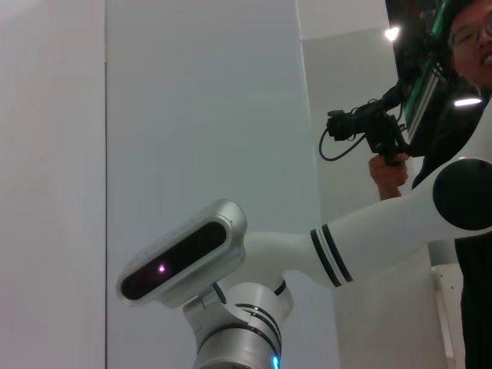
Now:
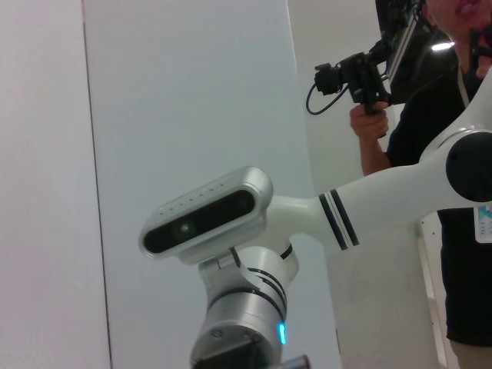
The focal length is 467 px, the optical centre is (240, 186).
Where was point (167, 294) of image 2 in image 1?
[170, 337]
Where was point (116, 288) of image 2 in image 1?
[118, 328]
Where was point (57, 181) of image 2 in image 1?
[66, 216]
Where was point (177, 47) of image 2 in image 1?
[192, 90]
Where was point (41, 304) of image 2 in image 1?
[40, 340]
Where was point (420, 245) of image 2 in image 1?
[438, 300]
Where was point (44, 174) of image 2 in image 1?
[54, 208]
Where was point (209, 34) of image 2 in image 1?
[224, 78]
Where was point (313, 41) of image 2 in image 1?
[329, 91]
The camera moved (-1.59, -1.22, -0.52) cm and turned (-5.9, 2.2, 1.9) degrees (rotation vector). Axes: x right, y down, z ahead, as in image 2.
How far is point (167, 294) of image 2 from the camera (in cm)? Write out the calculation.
Match in image 1: (170, 337)
Lens distortion: small
With the camera's turn undone = (170, 337) rotated by (5.9, -2.2, -1.9) degrees = (158, 289)
Parallax in x = 158 - 167 = -9 px, too small to triangulate
Depth by eye ~ 82.7 cm
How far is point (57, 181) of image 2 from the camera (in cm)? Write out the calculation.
Match in image 1: (66, 216)
Lens distortion: small
With the camera's turn undone = (66, 216) rotated by (5.9, -2.2, -1.9) degrees = (46, 174)
Parallax in x = 46 - 57 = -11 px
Pixels from centre = 46 - 240 = -194 px
Depth = (focal length * move right - pixels from centre * move ahead) / parallax = (467 * (-1.59) - (-194) * (-0.52)) / (-11) = (-742.53 - 100.88) / (-11) = -843.41 / (-11) = 76.7 cm
